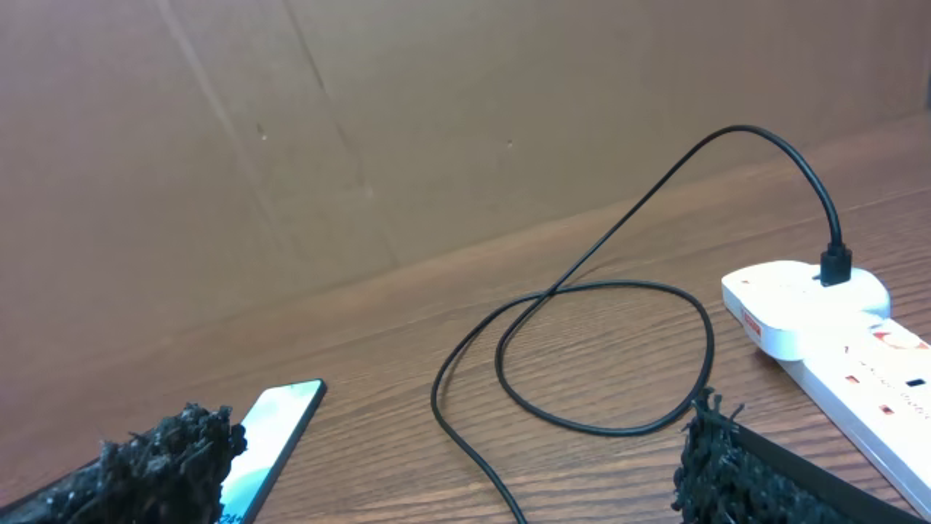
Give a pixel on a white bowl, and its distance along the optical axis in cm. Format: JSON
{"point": null, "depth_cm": null}
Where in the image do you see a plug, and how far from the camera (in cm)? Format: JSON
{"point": [834, 265], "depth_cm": 27}
